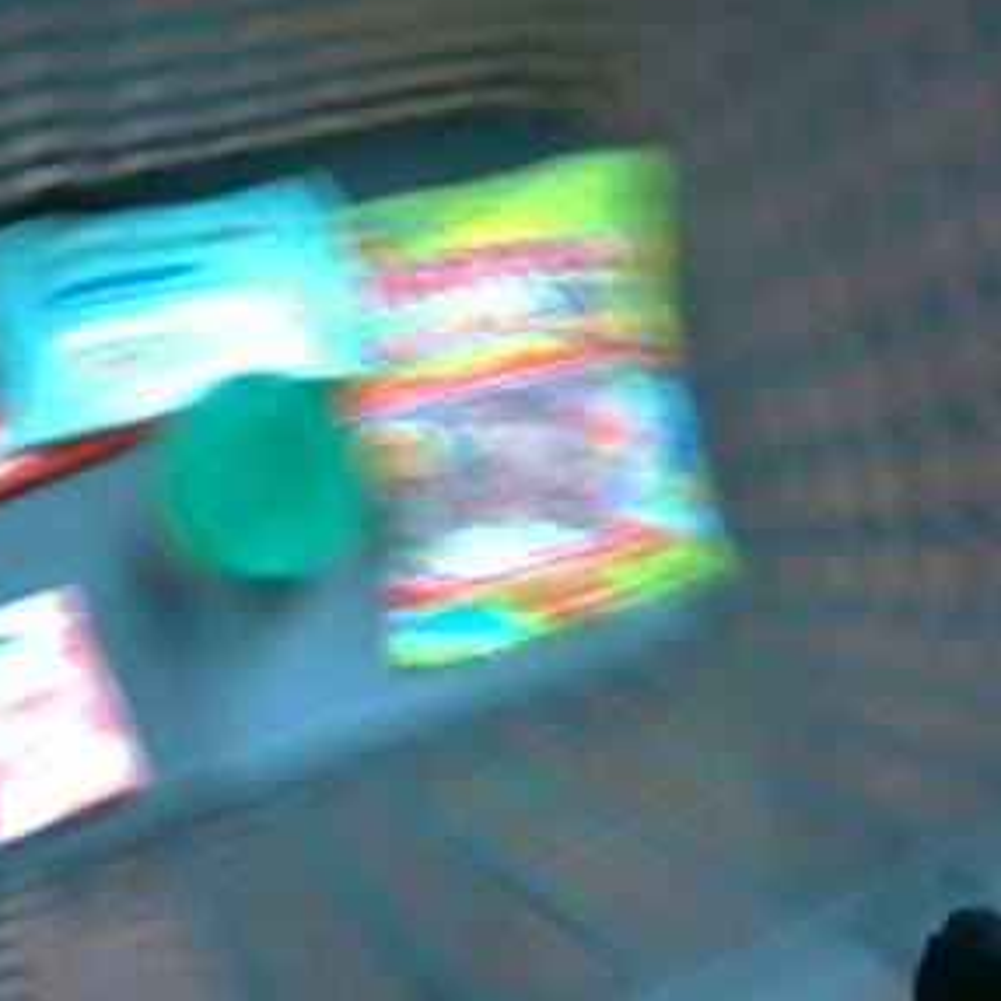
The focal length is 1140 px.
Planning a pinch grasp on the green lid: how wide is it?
~6.1 centimetres
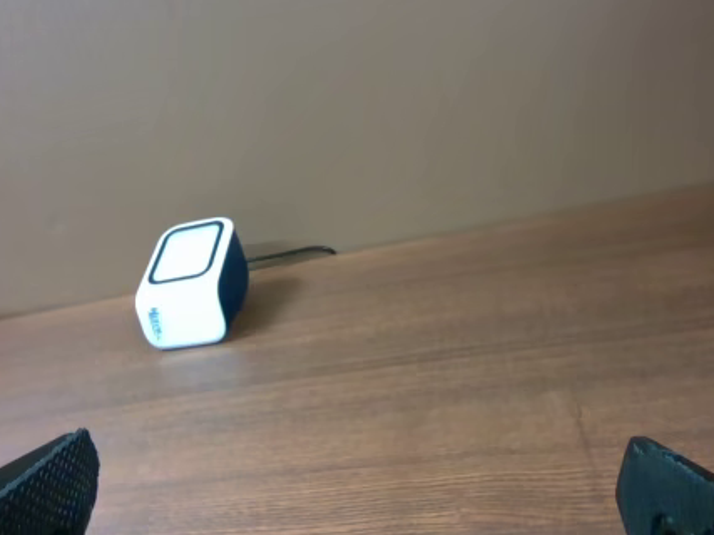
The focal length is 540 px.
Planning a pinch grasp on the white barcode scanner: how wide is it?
~11.5 centimetres
